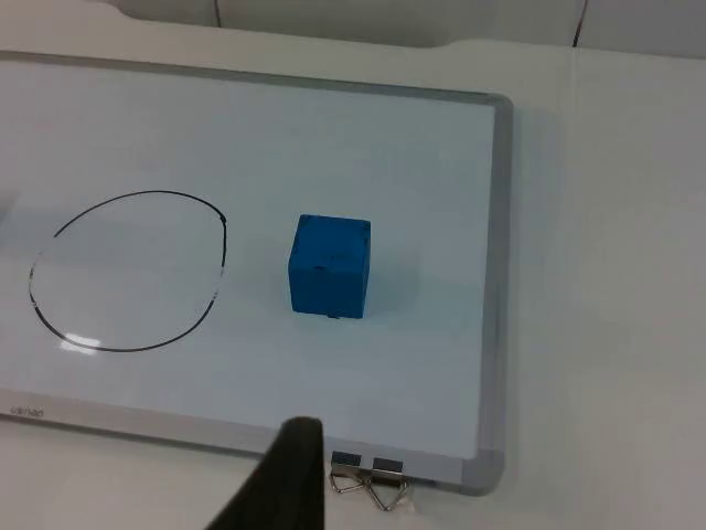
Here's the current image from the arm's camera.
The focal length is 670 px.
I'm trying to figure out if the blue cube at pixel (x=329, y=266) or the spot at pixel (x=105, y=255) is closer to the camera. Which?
the blue cube at pixel (x=329, y=266)
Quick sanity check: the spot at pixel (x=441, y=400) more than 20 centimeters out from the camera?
yep
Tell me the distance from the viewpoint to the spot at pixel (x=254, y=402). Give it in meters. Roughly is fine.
0.43 meters
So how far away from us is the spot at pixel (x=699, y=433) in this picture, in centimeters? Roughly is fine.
42 centimeters
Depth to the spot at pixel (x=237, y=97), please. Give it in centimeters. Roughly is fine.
64 centimeters
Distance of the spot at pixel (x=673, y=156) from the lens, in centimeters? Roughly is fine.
59 centimeters
